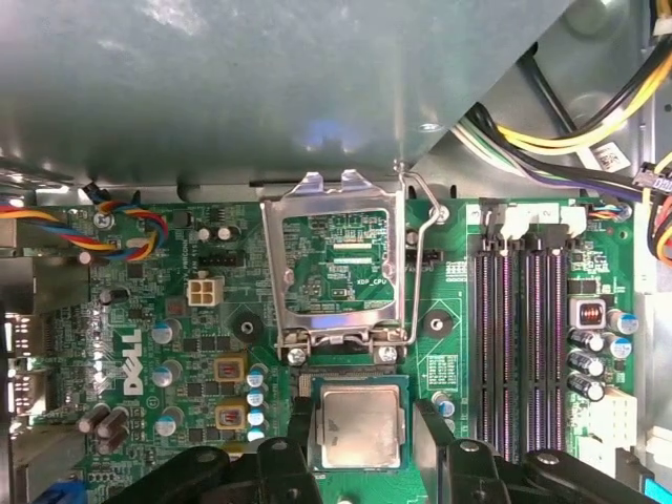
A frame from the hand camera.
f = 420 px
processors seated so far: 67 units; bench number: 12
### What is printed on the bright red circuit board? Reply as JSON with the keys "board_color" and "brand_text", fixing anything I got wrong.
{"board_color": "green, not red", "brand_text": "DELL"}

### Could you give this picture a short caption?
Gripper at an open computer's processor socket

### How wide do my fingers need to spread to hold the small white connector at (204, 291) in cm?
1.3 cm.

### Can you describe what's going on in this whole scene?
A black two-fingered gripper reaches into an open metal computer case, with its fingers on either side of a square silver processor. The metal frame of the socket is swung open above it on a green circuit board. Long dark memory slots sit to the right, and bundles of colourful wires run along the edges of the case.

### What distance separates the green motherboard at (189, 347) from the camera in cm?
16.2 cm.

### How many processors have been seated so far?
So far, 67 units have been seated.

